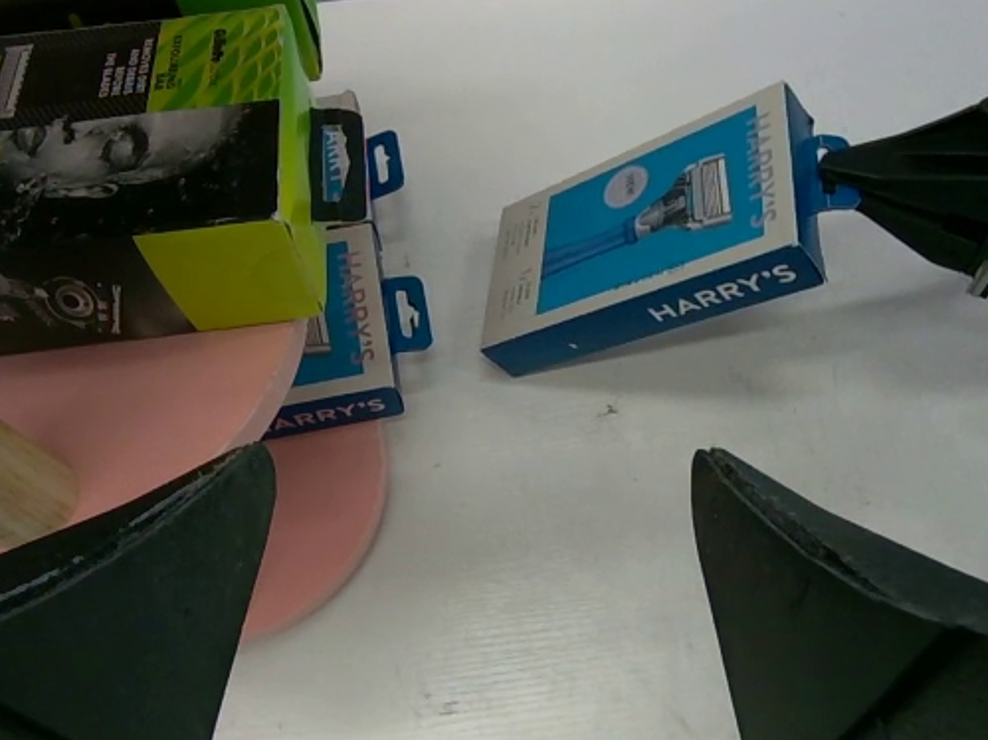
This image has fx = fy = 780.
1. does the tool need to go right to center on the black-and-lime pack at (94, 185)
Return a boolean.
false
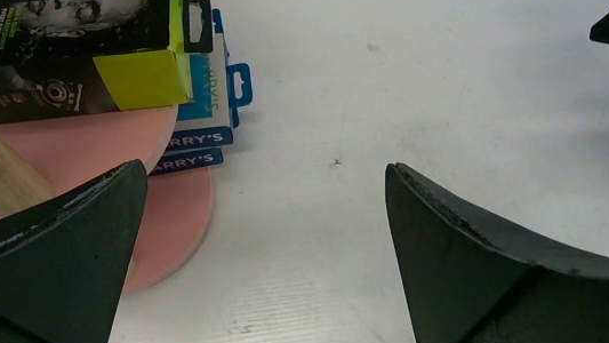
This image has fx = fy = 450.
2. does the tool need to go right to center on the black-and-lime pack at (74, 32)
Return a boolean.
false
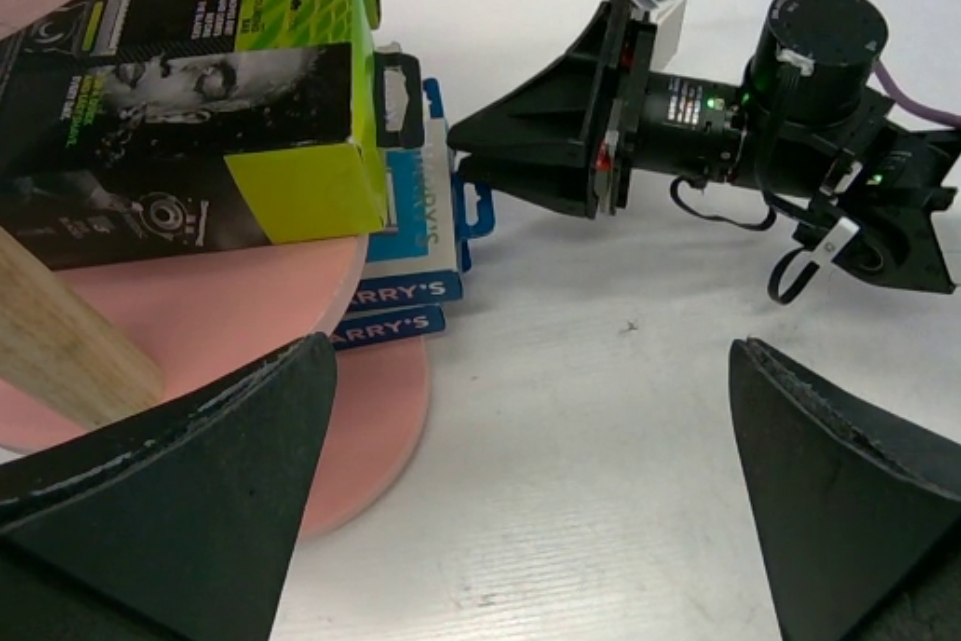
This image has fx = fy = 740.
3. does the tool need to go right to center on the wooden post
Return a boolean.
false
